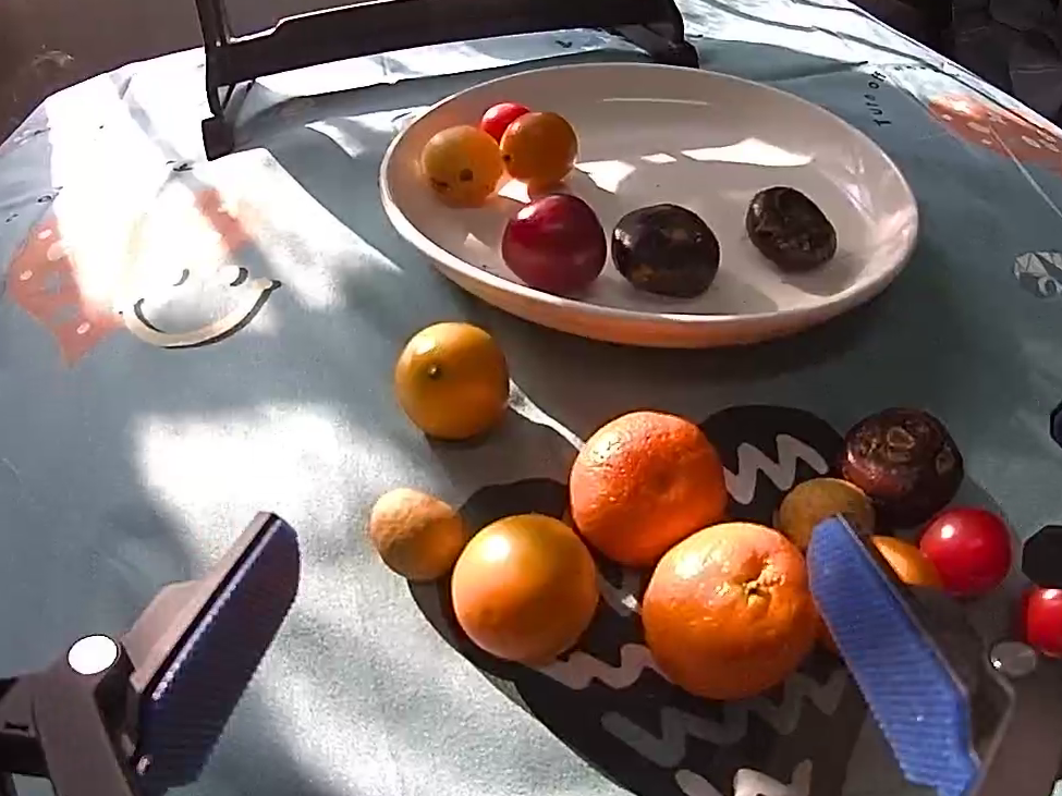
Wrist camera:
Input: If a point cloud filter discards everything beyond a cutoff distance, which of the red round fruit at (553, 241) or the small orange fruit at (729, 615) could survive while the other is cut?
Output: the small orange fruit
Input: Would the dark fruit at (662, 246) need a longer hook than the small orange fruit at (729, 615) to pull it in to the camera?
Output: yes
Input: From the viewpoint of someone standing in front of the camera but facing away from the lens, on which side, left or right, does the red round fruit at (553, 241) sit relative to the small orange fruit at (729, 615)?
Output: left
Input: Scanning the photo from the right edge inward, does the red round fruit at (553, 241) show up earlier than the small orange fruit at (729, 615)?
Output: no
